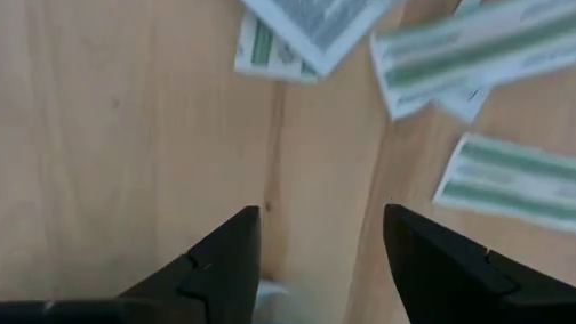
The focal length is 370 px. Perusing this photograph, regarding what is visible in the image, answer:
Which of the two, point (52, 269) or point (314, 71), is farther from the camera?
point (52, 269)

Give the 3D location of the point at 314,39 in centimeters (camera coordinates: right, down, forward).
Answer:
(1.0, -4.6, 13.7)

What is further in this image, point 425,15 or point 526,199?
point 526,199

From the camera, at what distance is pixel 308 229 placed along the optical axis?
17.3 centimetres

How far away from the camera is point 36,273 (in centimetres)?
17.1

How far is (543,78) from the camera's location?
0.508 feet

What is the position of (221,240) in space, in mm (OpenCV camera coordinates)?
(-15, 17, 82)

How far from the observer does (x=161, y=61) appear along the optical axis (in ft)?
0.466

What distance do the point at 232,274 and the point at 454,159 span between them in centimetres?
12.8

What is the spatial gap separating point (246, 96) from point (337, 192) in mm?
59

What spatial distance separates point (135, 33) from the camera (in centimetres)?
13.8

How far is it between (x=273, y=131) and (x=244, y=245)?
0.081 metres

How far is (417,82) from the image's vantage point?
149mm

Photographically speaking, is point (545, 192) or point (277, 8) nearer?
point (277, 8)

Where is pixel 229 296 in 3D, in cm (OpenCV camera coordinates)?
(-1.1, 2.5, 7.0)

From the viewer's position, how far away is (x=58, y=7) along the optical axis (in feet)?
0.435

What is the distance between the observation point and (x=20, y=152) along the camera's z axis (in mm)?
151

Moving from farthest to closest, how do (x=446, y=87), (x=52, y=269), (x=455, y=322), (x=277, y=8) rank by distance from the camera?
(x=52, y=269) → (x=446, y=87) → (x=277, y=8) → (x=455, y=322)

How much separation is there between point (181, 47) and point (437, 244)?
0.114m

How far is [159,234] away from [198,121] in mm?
57

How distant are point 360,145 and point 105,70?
4.24 inches

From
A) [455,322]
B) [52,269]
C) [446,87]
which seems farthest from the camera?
[52,269]

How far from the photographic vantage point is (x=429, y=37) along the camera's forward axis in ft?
0.468
